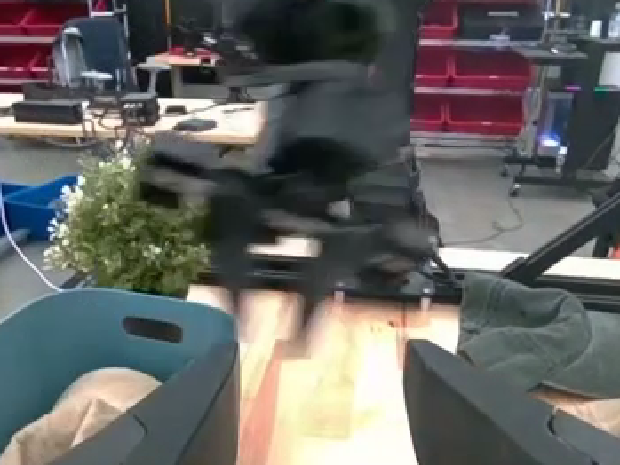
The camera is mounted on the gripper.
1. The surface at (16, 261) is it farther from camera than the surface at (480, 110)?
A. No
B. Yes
A
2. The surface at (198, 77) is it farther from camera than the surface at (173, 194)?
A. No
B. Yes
B
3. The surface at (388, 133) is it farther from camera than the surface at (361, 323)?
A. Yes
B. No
B
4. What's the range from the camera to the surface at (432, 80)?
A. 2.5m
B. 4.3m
B
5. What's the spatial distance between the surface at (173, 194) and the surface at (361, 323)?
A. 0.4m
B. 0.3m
A
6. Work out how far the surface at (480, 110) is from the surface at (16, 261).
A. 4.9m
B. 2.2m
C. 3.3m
C
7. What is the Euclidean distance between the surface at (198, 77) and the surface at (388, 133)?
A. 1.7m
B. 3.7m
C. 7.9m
B
